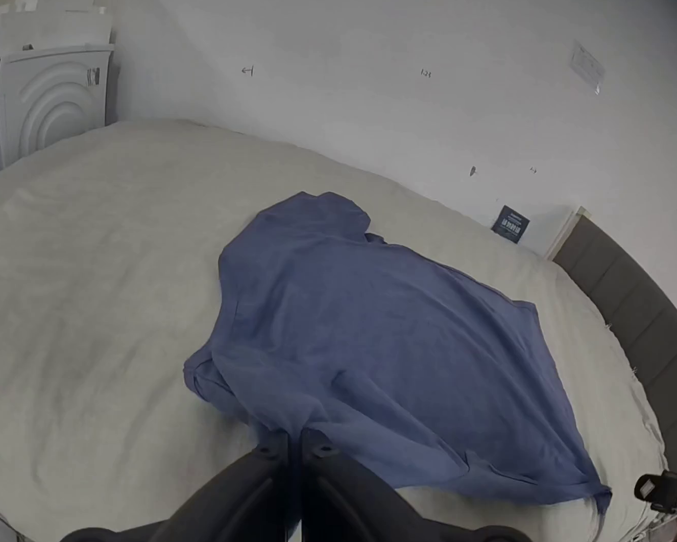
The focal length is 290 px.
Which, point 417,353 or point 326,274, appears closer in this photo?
point 417,353

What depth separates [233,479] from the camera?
0.06m

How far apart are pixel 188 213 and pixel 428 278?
1.370 feet

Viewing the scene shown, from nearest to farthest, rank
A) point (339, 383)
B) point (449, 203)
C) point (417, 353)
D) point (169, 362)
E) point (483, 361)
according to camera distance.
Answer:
point (169, 362)
point (339, 383)
point (417, 353)
point (483, 361)
point (449, 203)

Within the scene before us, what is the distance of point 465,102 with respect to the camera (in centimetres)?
99.1

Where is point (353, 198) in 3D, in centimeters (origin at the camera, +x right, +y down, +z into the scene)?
(4.1, -18.4, 72.8)

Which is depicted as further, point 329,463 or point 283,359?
point 283,359

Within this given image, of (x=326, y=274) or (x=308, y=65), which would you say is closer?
(x=326, y=274)

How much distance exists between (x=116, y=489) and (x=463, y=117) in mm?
1369

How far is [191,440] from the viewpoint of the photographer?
18.2 centimetres

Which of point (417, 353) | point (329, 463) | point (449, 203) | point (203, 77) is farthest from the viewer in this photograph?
point (449, 203)

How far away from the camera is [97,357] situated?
0.20m

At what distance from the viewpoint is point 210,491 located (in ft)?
0.19

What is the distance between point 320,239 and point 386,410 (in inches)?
11.20

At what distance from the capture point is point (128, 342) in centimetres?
22.3

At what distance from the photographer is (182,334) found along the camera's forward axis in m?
0.26

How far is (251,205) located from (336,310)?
0.917ft

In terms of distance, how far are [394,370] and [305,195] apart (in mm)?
424

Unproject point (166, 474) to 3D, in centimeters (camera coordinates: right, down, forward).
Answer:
(-12.5, 15.0, 15.2)

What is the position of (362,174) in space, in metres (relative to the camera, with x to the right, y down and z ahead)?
(0.092, -0.342, 1.008)

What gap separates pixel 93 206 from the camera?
1.192ft

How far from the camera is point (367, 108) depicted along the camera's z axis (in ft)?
3.39

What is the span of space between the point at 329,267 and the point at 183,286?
0.653ft
